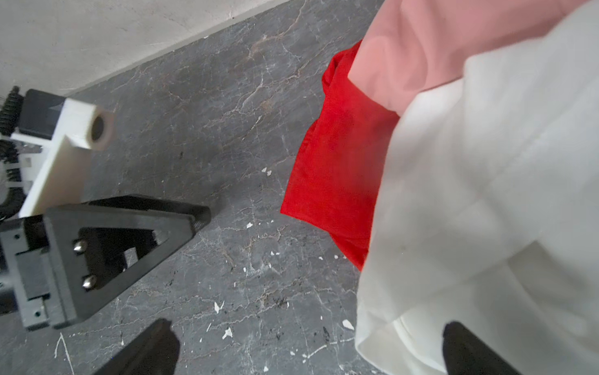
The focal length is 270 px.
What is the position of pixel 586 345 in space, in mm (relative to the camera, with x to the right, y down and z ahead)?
(97, 49, 90)

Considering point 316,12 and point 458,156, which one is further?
point 316,12

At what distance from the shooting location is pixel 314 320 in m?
0.220

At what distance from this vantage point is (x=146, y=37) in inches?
17.30

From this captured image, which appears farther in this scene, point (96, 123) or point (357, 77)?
point (96, 123)

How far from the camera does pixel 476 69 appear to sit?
0.311ft

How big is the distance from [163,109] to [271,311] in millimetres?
300

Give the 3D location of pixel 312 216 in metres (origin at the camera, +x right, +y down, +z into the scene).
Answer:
(0.010, 0.020, 0.206)

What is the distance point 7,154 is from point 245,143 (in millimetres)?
178

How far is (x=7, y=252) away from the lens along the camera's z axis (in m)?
0.167

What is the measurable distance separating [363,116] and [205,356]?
9.37 inches

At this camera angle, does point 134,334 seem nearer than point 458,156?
No

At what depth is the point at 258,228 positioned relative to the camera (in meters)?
0.266

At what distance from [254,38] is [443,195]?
0.315 meters

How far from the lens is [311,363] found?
8.36 inches

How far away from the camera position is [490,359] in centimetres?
7.2

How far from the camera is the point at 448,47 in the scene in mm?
123

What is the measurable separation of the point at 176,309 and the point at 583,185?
1.027 feet

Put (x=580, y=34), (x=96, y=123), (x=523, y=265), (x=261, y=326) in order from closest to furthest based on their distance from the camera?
(x=580, y=34) < (x=523, y=265) < (x=96, y=123) < (x=261, y=326)

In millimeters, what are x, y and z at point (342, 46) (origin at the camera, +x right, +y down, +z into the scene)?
(44, -138, 278)

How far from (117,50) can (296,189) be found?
0.451 m

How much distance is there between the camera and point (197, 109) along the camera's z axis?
0.355 meters

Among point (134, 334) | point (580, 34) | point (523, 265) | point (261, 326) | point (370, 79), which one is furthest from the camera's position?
point (134, 334)
